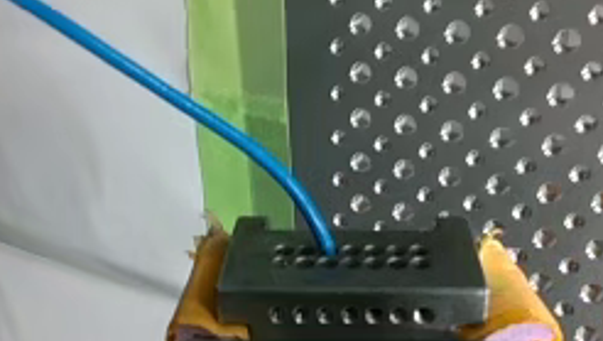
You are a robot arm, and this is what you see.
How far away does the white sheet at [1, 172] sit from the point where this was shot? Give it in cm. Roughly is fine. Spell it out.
Forty-four centimetres.
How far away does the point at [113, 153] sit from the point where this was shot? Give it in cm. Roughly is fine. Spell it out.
Thirty-nine centimetres.
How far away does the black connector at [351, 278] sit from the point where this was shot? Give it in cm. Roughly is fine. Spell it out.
Eleven centimetres.
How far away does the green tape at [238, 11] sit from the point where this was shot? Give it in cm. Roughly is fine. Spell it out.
Thirty-two centimetres.
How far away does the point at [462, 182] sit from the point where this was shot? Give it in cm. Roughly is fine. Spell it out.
Thirty centimetres.
